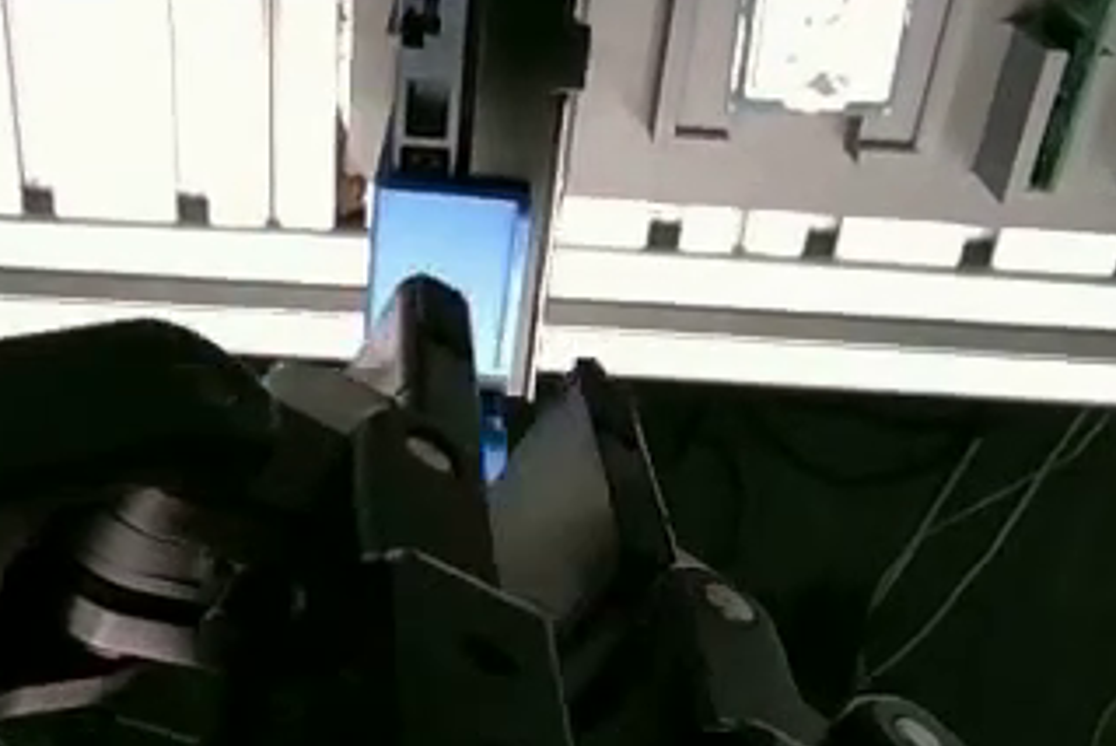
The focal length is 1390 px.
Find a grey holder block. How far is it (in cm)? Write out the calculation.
Location: (1037, 68)
Endpoints: (998, 196), (1040, 41)
Span in the image = √((1040 − 998)² + (196 − 41)²) = 161 px
True span ≈ 3.4 cm
Distance = focal length × true span / span in the image = 1390 × 3.4 / 161 = 29.4 cm
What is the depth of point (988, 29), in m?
0.311
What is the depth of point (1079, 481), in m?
1.366
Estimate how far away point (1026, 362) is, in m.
0.364
